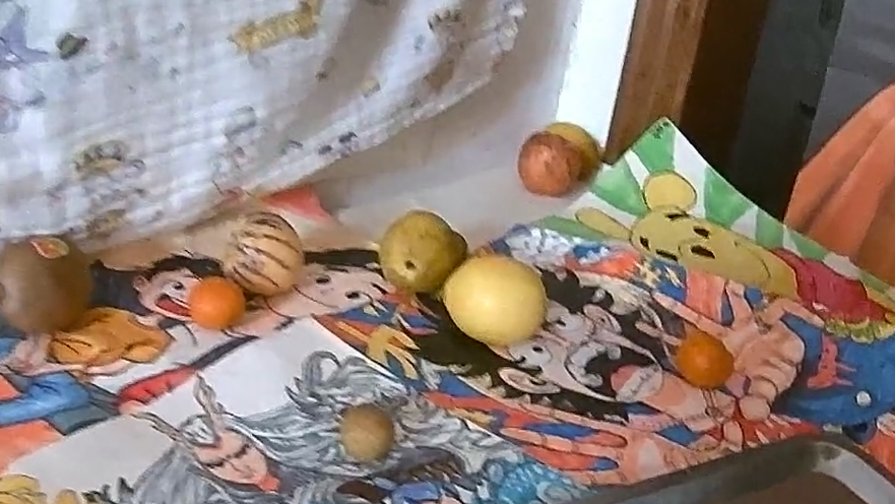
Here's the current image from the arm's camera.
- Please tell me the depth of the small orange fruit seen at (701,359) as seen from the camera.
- 46.1cm
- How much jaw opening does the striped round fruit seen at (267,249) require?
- 4.9cm
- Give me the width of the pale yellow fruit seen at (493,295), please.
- 6.3cm
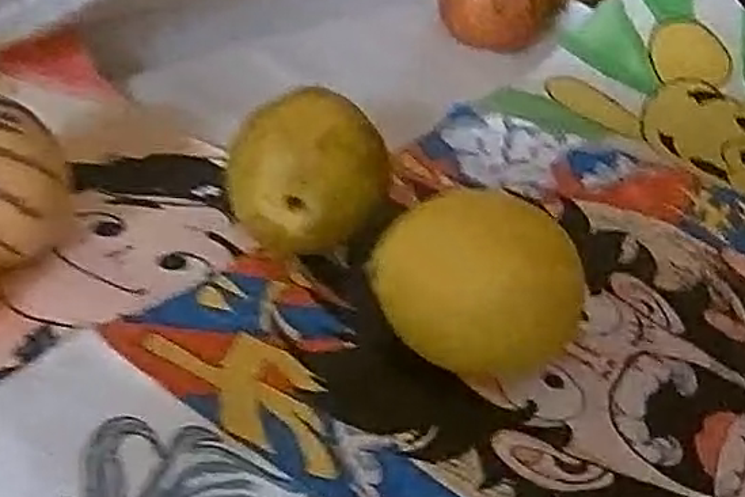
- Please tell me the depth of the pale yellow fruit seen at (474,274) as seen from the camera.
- 27.6cm
